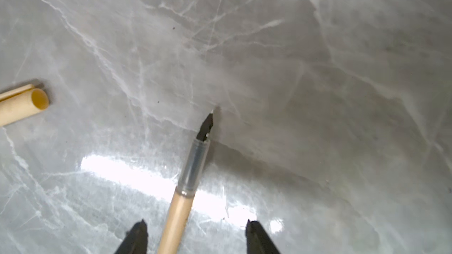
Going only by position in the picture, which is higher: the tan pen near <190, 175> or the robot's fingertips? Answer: the tan pen near <190, 175>
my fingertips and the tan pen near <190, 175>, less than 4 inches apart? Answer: yep
